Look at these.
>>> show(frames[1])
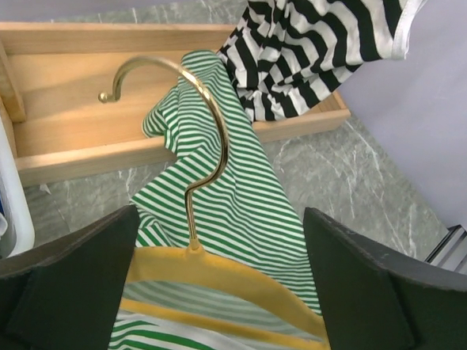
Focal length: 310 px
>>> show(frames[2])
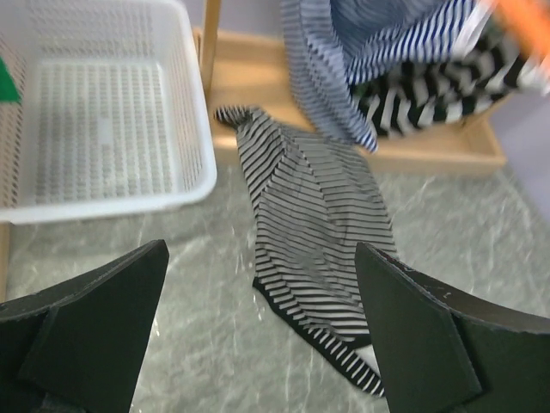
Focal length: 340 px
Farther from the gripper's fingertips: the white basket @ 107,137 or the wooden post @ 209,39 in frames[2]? the white basket
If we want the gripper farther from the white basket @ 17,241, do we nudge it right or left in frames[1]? right
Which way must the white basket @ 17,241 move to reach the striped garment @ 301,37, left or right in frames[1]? right
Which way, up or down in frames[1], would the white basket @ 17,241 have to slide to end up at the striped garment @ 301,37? up
